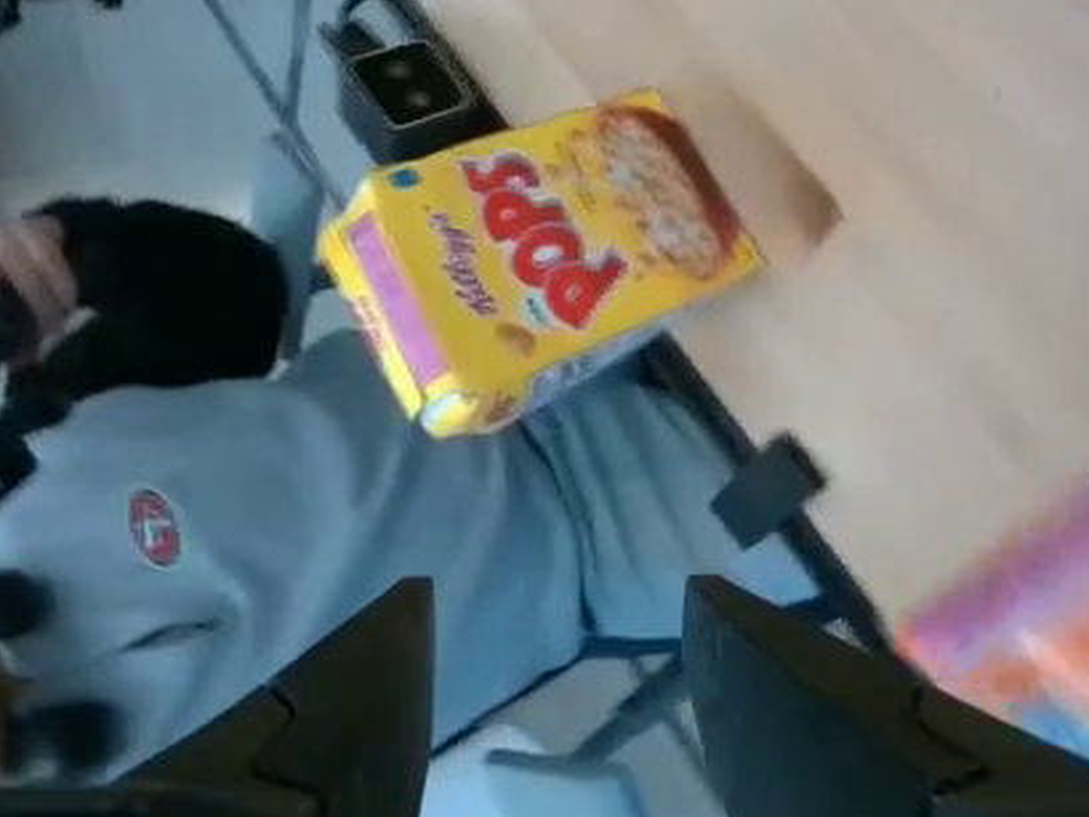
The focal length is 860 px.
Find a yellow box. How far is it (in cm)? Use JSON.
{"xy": [517, 248], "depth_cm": 25.1}
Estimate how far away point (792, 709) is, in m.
0.077
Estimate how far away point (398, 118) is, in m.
0.354
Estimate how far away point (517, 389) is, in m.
0.242
